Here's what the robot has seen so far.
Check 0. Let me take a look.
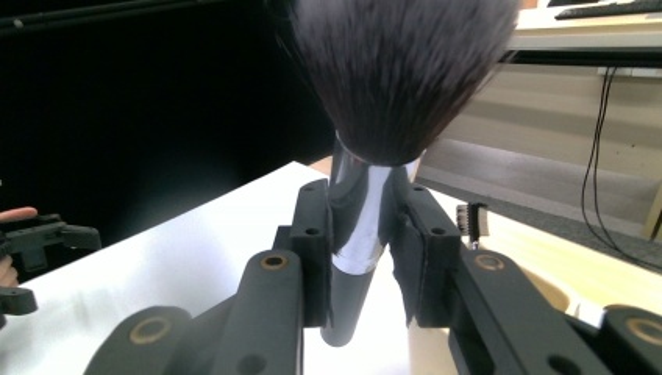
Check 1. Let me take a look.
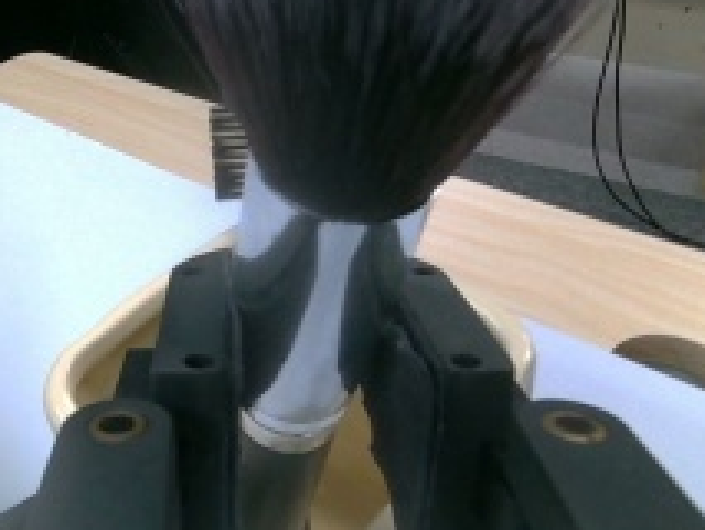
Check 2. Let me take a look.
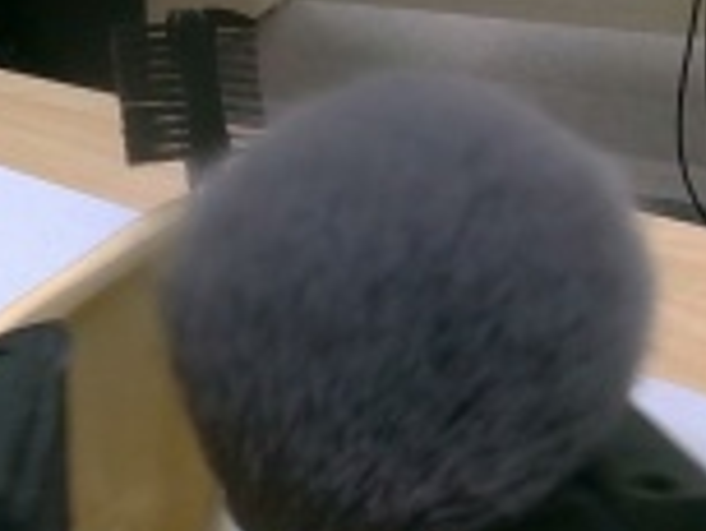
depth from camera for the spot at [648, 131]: The distance from the camera to the spot at [648, 131] is 161.7 cm.
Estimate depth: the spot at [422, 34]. The depth of the spot at [422, 34] is 174.7 cm.
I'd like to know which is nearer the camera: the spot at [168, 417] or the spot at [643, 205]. For the spot at [168, 417] versus the spot at [643, 205], closer to the camera is the spot at [168, 417].
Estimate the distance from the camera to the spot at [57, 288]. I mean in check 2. The depth of the spot at [57, 288] is 15.2 cm.
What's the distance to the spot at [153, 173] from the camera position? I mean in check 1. Looking through the camera, the spot at [153, 173] is about 39.5 cm away.
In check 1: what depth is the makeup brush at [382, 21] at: The depth of the makeup brush at [382, 21] is 6.2 cm.
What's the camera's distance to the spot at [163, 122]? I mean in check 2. The distance between the lens and the spot at [163, 122] is 16.4 cm.
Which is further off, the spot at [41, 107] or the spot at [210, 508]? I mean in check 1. Checking the spot at [41, 107] against the spot at [210, 508], the farther from the camera turns out to be the spot at [41, 107].
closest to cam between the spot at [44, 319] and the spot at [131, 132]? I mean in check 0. The nearer to the camera, of the spot at [44, 319] and the spot at [131, 132], is the spot at [44, 319].
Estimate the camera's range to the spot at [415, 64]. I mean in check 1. Relative to the camera, the spot at [415, 64] sits at a depth of 6.5 cm.
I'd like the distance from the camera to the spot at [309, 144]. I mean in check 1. Measured from the camera, the spot at [309, 144] is 7.3 cm away.
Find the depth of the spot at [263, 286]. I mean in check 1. By my estimate, the spot at [263, 286] is 8.8 cm from the camera.
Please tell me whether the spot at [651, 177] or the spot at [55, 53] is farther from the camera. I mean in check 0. Ranking the spot at [651, 177] and the spot at [55, 53] by depth, the farther comes out as the spot at [651, 177].
